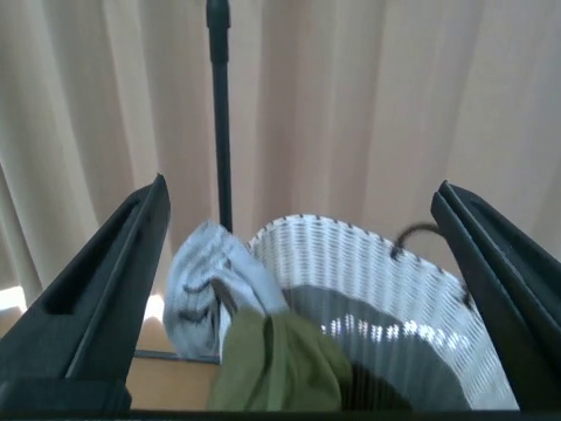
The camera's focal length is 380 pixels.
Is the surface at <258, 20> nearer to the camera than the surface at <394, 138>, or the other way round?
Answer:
The surface at <258, 20>.
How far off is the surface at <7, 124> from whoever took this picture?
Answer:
30.6 inches.
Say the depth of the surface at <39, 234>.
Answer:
37.0 inches.
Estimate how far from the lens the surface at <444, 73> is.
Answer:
30.1 inches.
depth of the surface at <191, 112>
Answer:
31.1 inches.
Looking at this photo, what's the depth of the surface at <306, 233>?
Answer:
28.4 inches.
